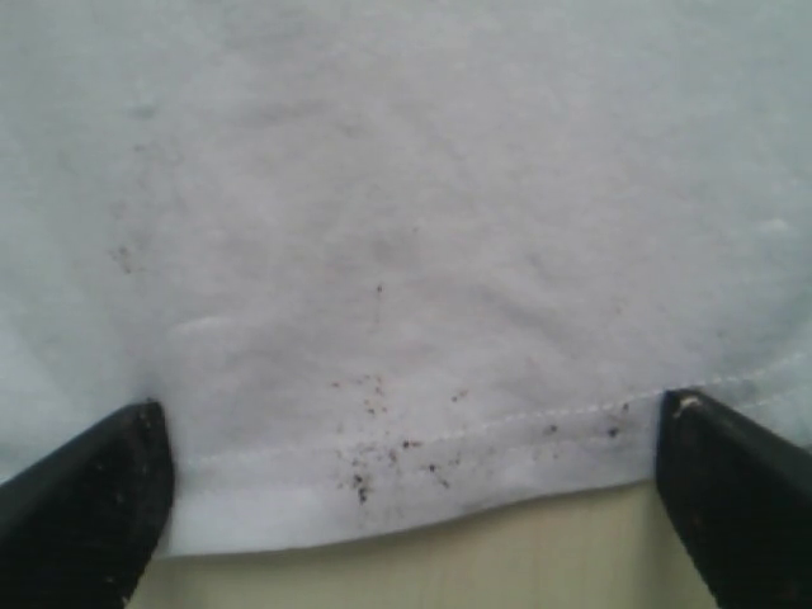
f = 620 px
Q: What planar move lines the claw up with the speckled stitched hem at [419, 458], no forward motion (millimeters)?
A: right 1 millimetre, down 5 millimetres
